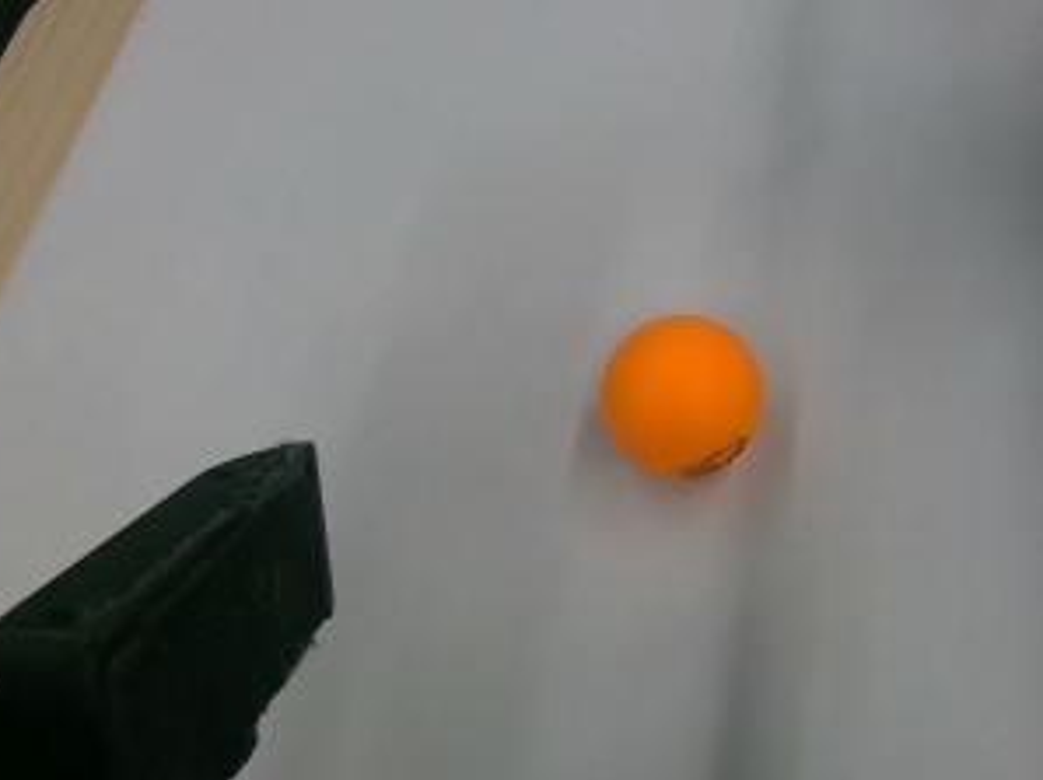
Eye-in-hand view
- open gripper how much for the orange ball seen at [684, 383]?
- 3.6cm.
